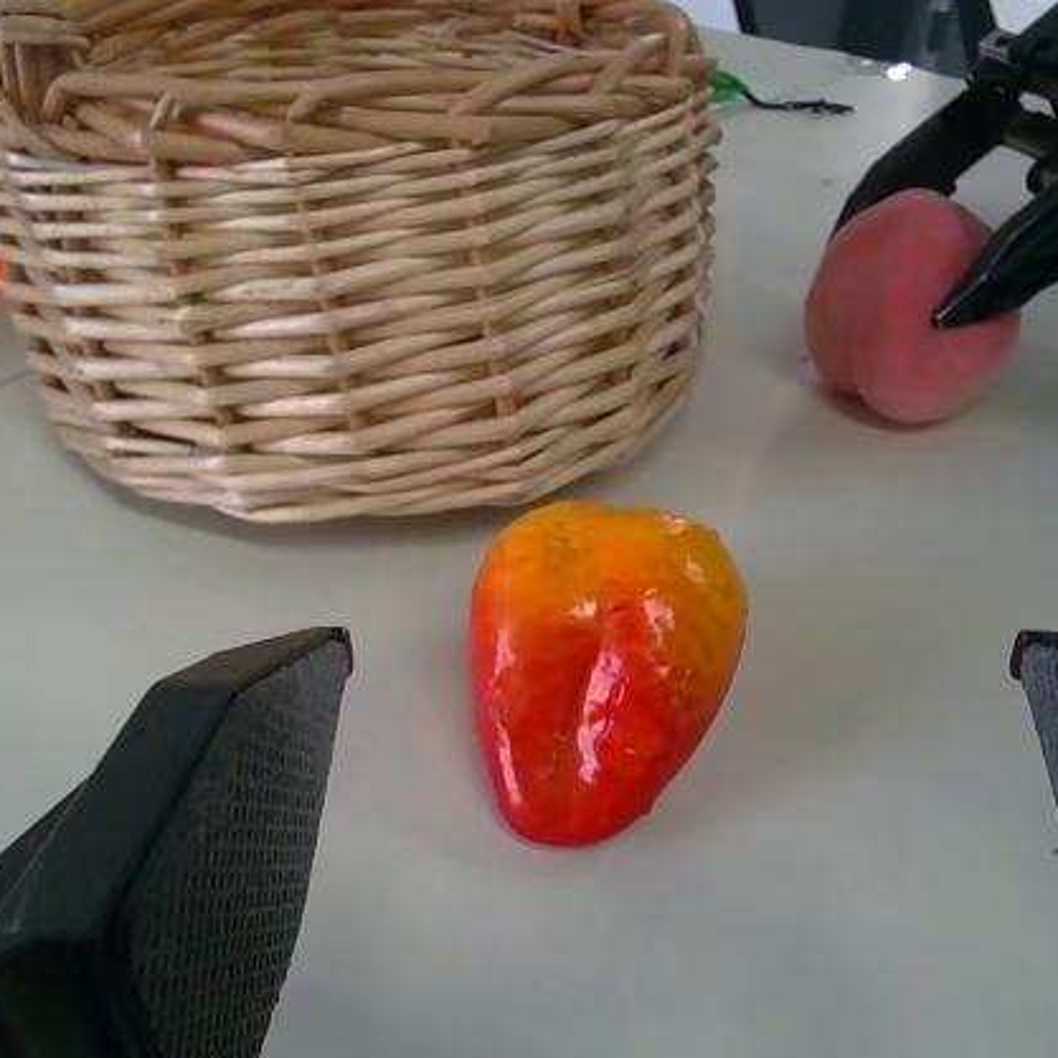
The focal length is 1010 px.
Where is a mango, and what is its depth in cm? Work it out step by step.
Position in the image: (607, 663)
Edge pixels: (607, 506), (607, 838)
Span in the image = 838 - 506 = 332 px
Physical span ~ 6.4 cm
Distance = focal length * physical span / span in the image = 1010 * 6.4 / 332 = 19.5 cm
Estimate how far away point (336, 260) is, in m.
0.212
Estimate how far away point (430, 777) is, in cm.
20.0
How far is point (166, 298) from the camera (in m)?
0.215
